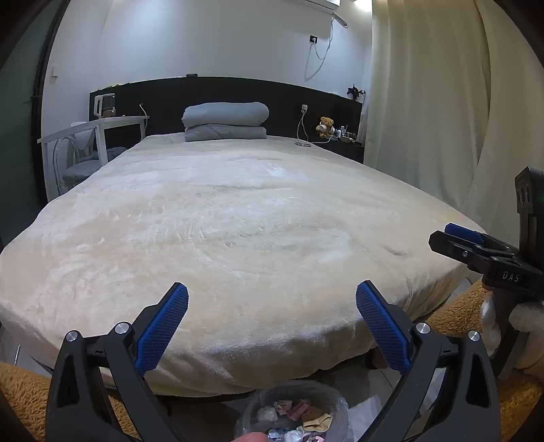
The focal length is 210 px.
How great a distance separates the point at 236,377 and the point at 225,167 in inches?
23.21

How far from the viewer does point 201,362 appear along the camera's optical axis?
0.18 m

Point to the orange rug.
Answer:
(452,316)

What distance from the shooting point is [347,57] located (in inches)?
71.57

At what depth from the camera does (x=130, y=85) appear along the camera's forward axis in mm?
1315

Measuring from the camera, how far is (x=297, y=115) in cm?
199.3

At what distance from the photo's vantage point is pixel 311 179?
0.64m

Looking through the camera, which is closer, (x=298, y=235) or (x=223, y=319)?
(x=223, y=319)

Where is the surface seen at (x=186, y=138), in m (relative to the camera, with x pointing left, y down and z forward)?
(0.657, -0.671, 1.392)

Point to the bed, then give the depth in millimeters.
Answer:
(238, 221), 373 millimeters

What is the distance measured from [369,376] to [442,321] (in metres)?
0.39

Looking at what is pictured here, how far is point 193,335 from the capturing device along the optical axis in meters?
0.19

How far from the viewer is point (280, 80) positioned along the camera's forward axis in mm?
1813

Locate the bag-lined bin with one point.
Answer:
[296,418]

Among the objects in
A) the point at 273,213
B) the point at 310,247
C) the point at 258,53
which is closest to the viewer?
the point at 310,247

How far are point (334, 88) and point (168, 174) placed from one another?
2.31m

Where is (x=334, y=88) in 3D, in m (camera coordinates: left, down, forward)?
(-0.717, -1.620, 2.007)

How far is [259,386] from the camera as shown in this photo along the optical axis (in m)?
0.25

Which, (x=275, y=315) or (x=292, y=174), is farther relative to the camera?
(x=292, y=174)

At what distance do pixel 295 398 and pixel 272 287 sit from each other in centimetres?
43.8
